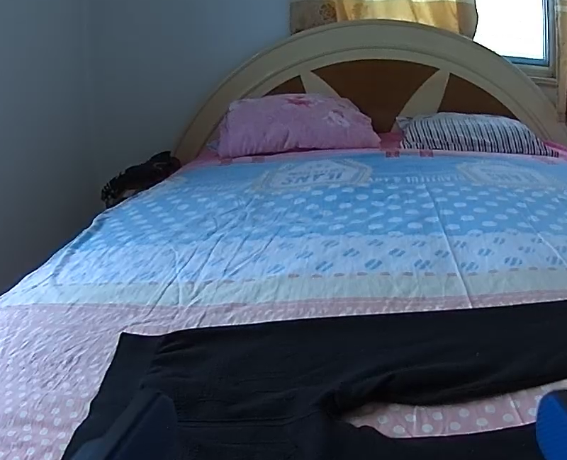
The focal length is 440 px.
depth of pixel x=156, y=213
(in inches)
around 40.8 in
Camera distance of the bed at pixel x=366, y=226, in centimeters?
around 81.7 cm
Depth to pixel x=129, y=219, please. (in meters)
around 1.018 m
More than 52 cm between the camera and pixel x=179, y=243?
yes
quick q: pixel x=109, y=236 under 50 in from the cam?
yes
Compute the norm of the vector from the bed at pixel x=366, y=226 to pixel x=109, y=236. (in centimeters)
around 55.1 cm
